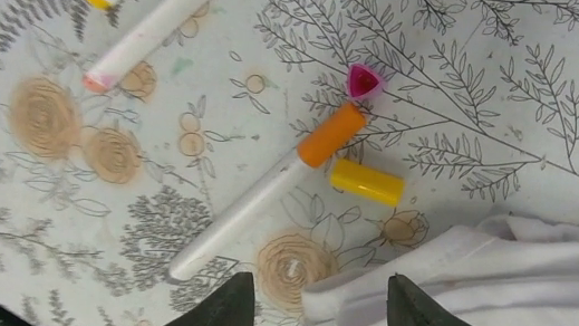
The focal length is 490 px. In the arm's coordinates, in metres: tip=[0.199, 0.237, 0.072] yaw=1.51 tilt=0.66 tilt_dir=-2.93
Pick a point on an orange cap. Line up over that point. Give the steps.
Orange cap: at (336, 131)
Going straight down, the gripper lands at: (354, 225)
Error right in the image ≈ -0.008 m
Error up in the image ≈ 0.043 m
Image right, in the arm's axes = (cos(yaw), sin(yaw)) = (cos(1.51), sin(1.51)) = (0.061, 0.998)
Image up, in the arm's axes = (-sin(yaw), cos(yaw)) = (-0.998, 0.061)
Move = error right × image right + error up × image up = -0.008 × (0.061, 0.998) + 0.043 × (-0.998, 0.061) = (-0.043, -0.005) m
New position = tip + move = (0.199, 0.237) + (-0.043, -0.005) = (0.156, 0.232) m
Length of the move = √((-0.043)² + (-0.005)²) = 0.043 m
Lined up to begin with (within 0.02 m)? 0.043 ≥ 0.02, so no
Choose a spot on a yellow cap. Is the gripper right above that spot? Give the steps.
Yellow cap: at (358, 180)
Going straight down, the gripper lands at: (354, 225)
Error right in the image ≈ 0.003 m
Error up in the image ≈ 0.022 m
Image right, in the arm's axes = (cos(yaw), sin(yaw)) = (cos(1.51), sin(1.51)) = (0.061, 0.998)
Image up, in the arm's axes = (-sin(yaw), cos(yaw)) = (-0.998, 0.061)
Move = error right × image right + error up × image up = 0.003 × (0.061, 0.998) + 0.022 × (-0.998, 0.061) = (-0.022, 0.004) m
New position = tip + move = (0.199, 0.237) + (-0.022, 0.004) = (0.177, 0.241) m
Length of the move = √((-0.022)² + 0.004²) = 0.022 m
Lined up (within 0.02 m)? 0.022 ≥ 0.02, so no
